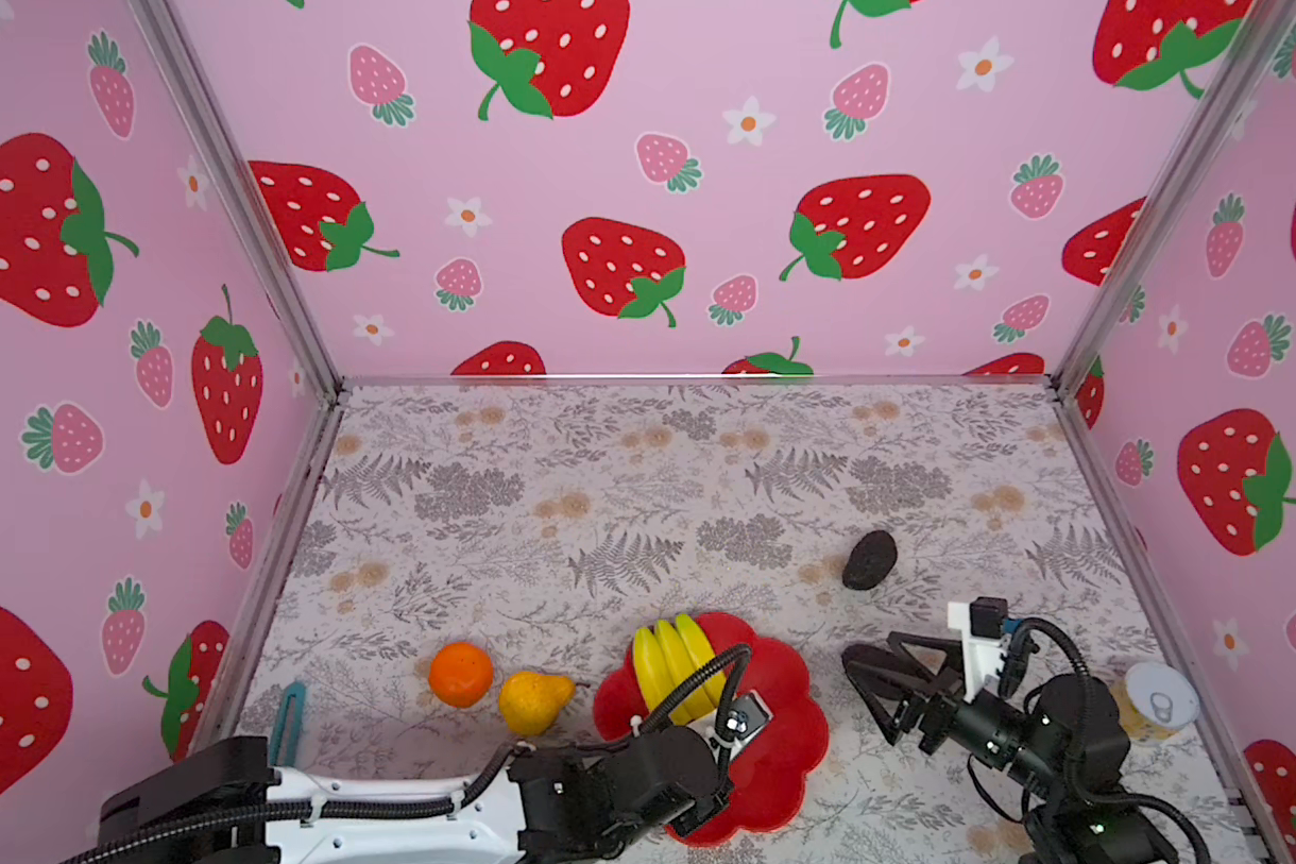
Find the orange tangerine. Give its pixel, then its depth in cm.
(461, 674), 87.1 cm
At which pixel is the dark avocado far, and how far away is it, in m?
(871, 558), 0.995 m
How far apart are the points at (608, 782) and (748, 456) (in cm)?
63.2
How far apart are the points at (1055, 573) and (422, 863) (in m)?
0.855
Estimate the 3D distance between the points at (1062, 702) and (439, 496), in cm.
81.1
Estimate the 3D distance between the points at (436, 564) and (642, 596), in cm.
27.9
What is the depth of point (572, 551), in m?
1.043
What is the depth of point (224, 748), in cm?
46.1
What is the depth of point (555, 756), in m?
0.607
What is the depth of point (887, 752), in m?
0.873
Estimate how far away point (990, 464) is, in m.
1.143
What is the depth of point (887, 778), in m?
0.854
